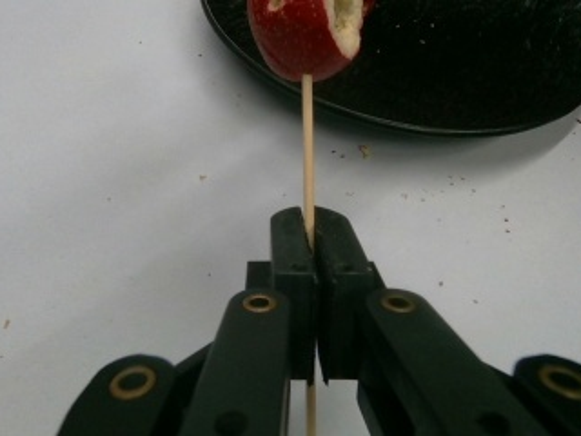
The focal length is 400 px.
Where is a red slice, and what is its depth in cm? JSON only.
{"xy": [305, 31], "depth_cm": 8.7}
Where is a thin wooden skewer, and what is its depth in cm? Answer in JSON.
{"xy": [309, 418], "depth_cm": 8.9}
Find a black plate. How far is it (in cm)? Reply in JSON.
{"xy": [469, 68], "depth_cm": 19.4}
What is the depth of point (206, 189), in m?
0.158
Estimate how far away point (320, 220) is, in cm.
9.6
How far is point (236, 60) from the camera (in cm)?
20.0
